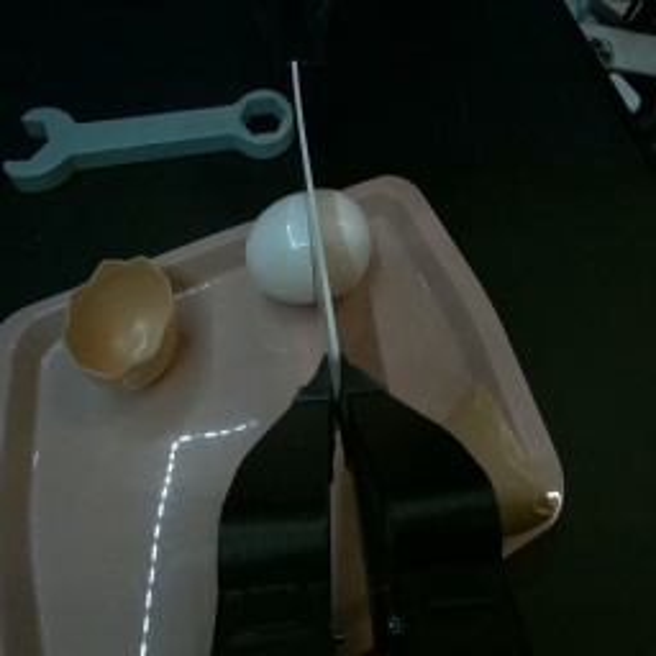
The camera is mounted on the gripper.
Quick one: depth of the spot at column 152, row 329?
18 centimeters
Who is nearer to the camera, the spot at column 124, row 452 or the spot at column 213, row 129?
The spot at column 124, row 452
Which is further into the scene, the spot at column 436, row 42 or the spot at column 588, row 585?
The spot at column 436, row 42
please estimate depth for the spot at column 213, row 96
24 centimeters
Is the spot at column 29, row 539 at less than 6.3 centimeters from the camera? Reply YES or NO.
NO
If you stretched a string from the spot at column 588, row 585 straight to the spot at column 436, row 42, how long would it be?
26 centimeters
